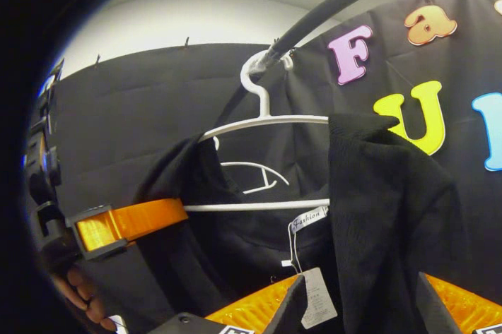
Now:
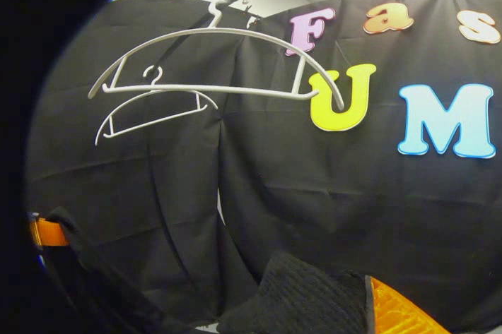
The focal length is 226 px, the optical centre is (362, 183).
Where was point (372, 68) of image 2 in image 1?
[436, 84]
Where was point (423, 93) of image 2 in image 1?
[497, 102]
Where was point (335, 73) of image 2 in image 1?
[399, 97]
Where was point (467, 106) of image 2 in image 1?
out of view
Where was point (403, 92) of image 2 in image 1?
[476, 104]
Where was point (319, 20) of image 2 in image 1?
[359, 40]
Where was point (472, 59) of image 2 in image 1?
out of view
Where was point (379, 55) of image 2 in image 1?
[437, 68]
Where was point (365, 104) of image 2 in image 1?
[441, 125]
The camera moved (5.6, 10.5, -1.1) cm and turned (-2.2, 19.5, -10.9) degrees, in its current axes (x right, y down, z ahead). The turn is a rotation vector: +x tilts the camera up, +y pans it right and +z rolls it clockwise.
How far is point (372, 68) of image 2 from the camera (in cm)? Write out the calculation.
Same point in image 1: (436, 84)
Lens distortion: too large to triangulate
Estimated depth ≈ 77.6 cm
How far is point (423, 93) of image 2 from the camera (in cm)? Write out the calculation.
Same point in image 1: (497, 102)
Lens distortion: too large to triangulate
Estimated depth ≈ 72.5 cm
